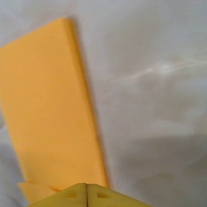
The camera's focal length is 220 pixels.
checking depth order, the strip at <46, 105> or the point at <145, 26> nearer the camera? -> point at <145, 26>
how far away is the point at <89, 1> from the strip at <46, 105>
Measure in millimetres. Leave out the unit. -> 65
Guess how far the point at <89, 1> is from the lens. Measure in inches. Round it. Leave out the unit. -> 3
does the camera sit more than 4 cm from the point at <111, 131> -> yes
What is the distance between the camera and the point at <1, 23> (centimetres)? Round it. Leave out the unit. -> 14
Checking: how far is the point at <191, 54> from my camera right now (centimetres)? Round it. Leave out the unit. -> 7
